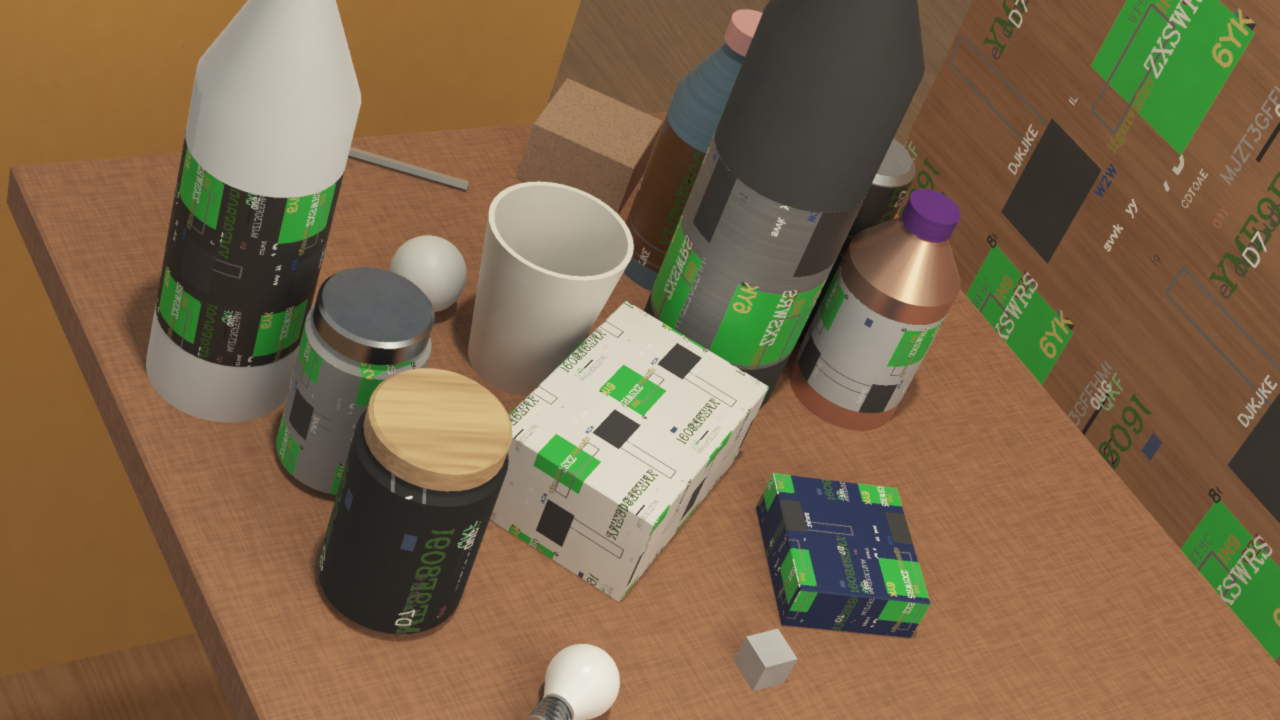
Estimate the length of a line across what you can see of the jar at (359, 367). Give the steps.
Real size ≈ 11.6 cm
Edges: (329, 492), (384, 270)
Apparent size = √((384 - 329)² + (492 - 270)²) = 229 px
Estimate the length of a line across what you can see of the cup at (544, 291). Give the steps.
Real size ≈ 6.9 cm
Edges: (482, 256), (594, 320)
Apparent size = √((594 - 482)² + (320 - 256)²) = 129 px
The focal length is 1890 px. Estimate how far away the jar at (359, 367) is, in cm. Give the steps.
Depth = focal length × real size / apparent size = 1890 × 11.6 / 229 = 95.7 cm
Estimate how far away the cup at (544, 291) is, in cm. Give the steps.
Depth = focal length × real size / apparent size = 1890 × 6.9 / 129 = 101.1 cm
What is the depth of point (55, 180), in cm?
106.0
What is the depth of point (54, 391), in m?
1.636
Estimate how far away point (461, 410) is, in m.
0.852
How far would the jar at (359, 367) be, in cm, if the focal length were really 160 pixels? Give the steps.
Depth = focal length × real size / apparent size = 160 × 11.6 / 229 = 8.1 cm
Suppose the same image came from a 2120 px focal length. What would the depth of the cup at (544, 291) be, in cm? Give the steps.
Depth = focal length × real size / apparent size = 2120 × 6.9 / 129 = 113.4 cm
